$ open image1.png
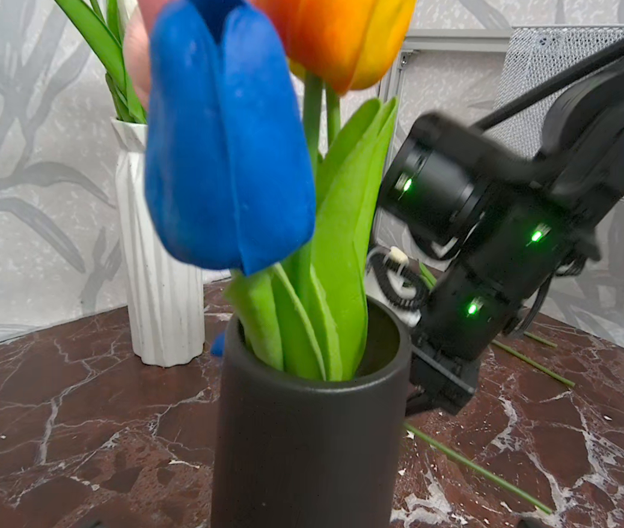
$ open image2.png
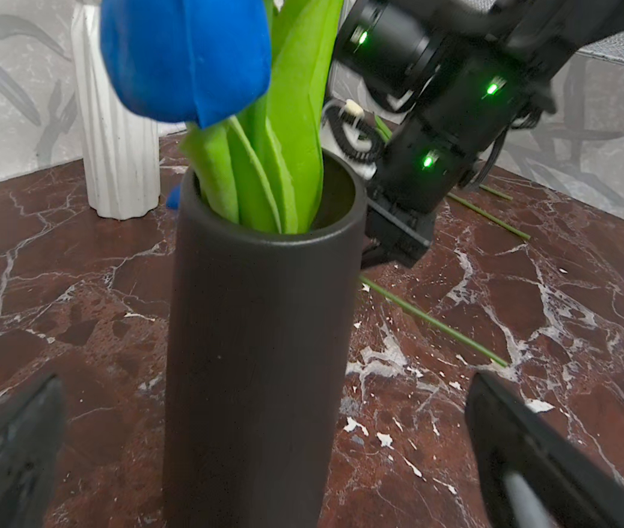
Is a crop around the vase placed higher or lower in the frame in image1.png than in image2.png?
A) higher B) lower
B) lower
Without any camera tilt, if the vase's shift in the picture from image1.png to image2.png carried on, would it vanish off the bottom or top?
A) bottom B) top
B) top
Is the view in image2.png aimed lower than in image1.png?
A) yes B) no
A) yes
